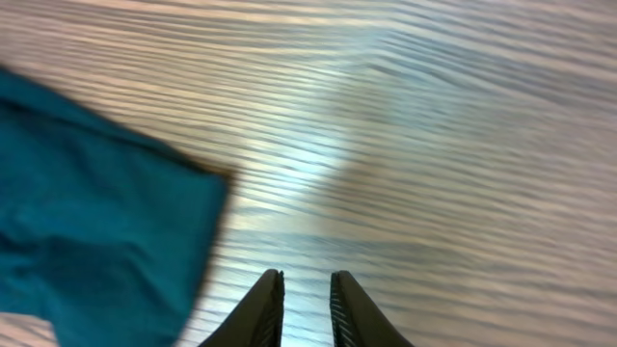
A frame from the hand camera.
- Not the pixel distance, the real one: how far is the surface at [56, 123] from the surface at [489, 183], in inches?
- around 9.7 inches
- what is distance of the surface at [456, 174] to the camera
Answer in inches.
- around 6.1 inches
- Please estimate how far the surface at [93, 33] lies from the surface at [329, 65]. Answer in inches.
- around 5.4 inches
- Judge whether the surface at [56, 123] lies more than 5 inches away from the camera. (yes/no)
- yes
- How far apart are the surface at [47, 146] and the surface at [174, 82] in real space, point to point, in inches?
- around 3.7 inches
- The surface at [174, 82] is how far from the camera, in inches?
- around 6.8 inches
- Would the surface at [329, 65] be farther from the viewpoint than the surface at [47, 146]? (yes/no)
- no
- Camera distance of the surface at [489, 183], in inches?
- around 6.0 inches
